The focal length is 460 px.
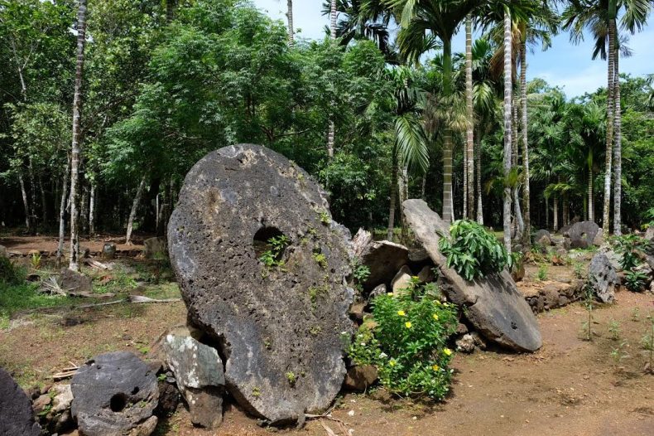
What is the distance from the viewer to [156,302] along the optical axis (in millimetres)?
7750

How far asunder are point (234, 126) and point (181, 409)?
5.96 metres

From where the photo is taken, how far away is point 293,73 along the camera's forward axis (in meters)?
9.88

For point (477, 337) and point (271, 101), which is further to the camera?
point (271, 101)

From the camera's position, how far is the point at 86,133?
52.6 ft

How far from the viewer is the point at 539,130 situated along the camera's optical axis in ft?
87.5

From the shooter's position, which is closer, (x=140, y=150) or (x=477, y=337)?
(x=477, y=337)

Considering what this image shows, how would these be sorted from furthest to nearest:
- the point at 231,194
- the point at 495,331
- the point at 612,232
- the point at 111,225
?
1. the point at 111,225
2. the point at 612,232
3. the point at 495,331
4. the point at 231,194

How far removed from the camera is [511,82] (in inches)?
471

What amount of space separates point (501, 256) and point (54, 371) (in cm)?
585

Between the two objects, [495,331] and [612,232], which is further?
[612,232]

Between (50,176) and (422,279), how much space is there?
926 inches

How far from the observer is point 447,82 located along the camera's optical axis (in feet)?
35.9

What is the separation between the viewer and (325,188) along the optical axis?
1116 centimetres

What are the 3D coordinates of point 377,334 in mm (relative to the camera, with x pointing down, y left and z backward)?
(1282, -561, -5078)

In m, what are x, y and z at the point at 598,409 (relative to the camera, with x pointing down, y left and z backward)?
(1.93, -2.73, -4.64)

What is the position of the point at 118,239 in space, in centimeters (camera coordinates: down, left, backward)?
(88, 872, -1930)

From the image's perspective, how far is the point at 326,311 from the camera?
5066 mm

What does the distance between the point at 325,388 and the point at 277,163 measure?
2.63 meters

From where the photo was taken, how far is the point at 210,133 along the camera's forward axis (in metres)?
9.66

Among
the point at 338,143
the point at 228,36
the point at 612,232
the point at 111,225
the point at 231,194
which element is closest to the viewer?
the point at 231,194

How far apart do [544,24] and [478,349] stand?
41.8ft

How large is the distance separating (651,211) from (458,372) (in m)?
7.89
